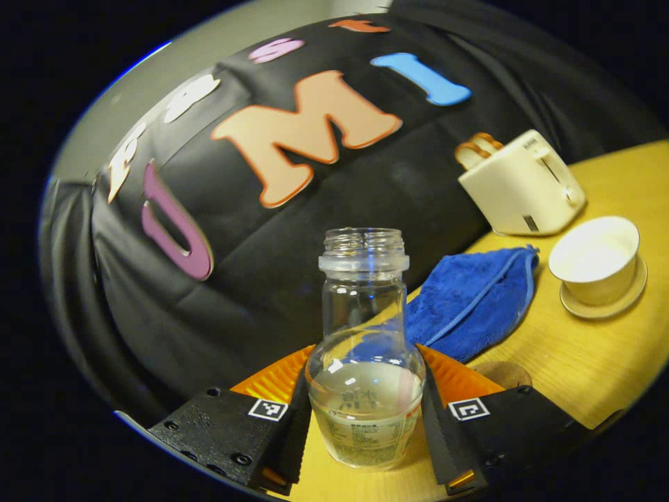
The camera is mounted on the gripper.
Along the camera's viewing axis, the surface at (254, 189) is 46.2 cm out.
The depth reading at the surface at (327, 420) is 7.3 cm.
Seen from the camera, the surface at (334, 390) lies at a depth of 7.5 cm.
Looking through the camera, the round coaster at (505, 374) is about 11.5 cm away.
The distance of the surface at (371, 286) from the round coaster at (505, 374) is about 16.2 cm.
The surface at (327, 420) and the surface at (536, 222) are 37.7 cm apart.
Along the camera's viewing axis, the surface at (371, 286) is 8.3 cm out.
